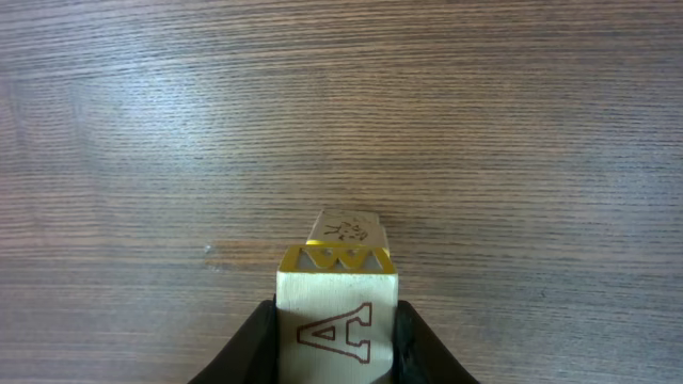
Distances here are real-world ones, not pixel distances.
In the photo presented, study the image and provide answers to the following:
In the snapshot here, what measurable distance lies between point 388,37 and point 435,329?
0.504 ft

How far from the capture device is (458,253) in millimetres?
180

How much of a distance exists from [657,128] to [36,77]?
31.3 cm

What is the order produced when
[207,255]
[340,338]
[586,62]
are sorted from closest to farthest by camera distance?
[340,338] → [586,62] → [207,255]

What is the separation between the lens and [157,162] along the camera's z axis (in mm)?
185

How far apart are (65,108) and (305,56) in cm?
13.3

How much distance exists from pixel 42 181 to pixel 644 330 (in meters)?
0.336

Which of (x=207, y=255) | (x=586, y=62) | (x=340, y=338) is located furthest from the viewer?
(x=207, y=255)

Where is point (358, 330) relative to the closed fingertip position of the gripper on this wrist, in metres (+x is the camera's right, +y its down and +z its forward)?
(0.005, 0.000, -0.009)

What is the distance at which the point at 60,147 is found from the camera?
18.8cm

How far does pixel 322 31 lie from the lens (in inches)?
6.56

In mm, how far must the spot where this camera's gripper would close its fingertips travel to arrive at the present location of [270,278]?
104

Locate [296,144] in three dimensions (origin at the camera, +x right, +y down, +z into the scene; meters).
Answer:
(-0.022, -0.024, 0.177)

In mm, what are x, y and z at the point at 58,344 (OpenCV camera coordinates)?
(-172, 94, 210)

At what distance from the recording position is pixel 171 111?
179mm

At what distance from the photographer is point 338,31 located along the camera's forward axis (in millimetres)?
166

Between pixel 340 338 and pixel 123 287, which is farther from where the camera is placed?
pixel 123 287

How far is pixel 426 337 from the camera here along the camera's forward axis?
2.79 inches

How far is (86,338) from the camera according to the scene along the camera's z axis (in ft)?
0.683

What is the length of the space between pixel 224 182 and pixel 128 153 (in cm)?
5.5

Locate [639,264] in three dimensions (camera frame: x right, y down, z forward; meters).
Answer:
(0.153, 0.037, 0.174)

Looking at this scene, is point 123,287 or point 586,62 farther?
point 123,287

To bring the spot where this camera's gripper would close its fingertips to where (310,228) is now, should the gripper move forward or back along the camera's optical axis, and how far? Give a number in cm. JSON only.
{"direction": "forward", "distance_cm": 8.9}

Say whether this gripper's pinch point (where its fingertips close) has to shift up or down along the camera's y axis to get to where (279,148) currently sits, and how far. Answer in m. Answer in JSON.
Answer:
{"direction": "up", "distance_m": 0.056}

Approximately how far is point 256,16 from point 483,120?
0.122 metres

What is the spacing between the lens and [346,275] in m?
0.085
